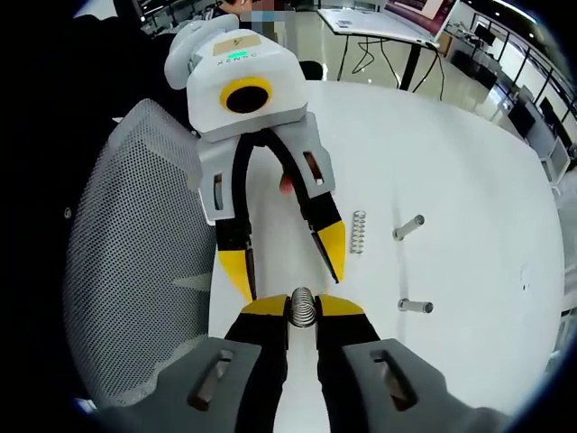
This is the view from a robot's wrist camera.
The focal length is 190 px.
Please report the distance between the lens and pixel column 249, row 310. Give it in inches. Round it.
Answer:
Around 3 in
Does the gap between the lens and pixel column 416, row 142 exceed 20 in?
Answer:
Nope
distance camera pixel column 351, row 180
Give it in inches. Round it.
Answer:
Around 10 in
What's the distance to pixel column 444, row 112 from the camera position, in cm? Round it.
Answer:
Around 32 cm
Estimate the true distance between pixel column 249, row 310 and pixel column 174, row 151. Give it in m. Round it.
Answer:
Around 0.21 m
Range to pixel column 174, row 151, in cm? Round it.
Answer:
Around 20 cm
